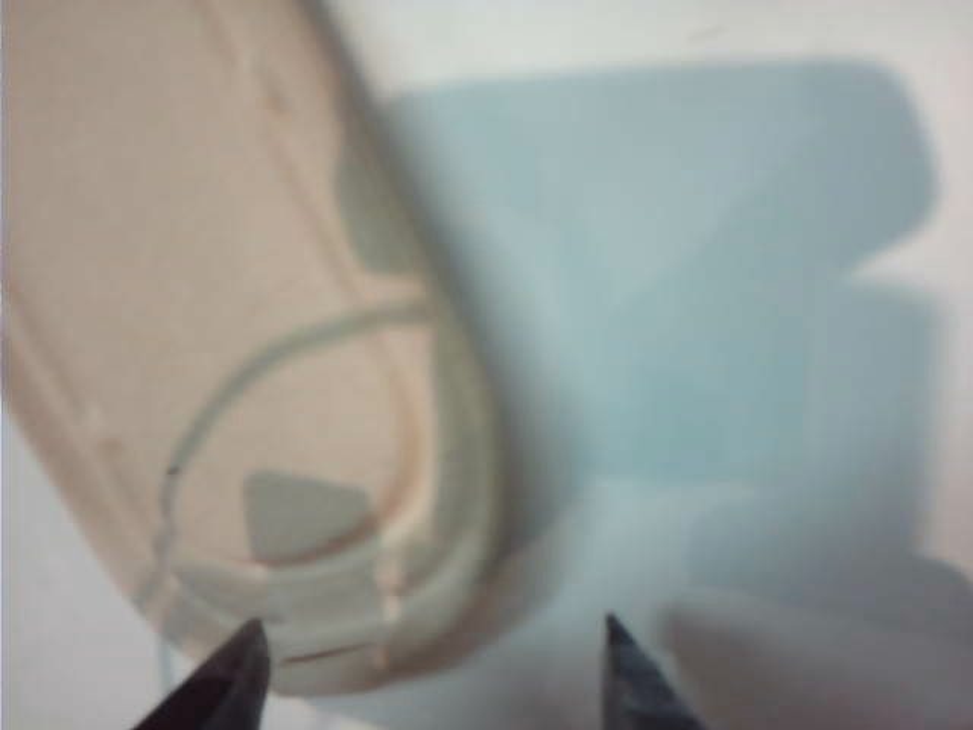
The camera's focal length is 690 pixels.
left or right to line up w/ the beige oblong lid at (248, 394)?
It's left for the beige oblong lid at (248, 394).

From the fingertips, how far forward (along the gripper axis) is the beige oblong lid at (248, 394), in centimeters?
5.7 cm or so.

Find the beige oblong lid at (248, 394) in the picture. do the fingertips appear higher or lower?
In the picture, the fingertips appear lower than the beige oblong lid at (248, 394).

